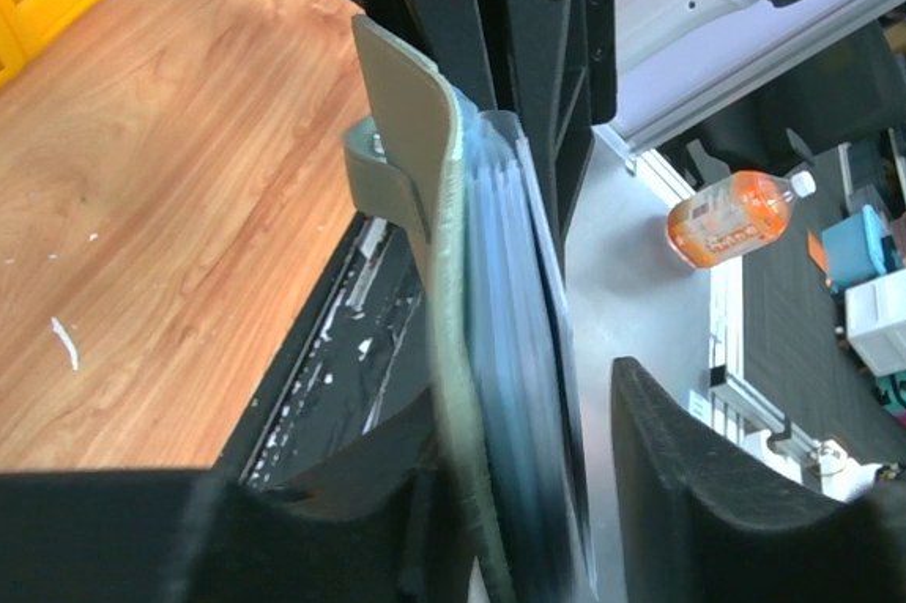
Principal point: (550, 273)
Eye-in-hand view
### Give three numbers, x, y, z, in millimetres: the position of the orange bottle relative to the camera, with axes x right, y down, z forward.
244, -74, 918

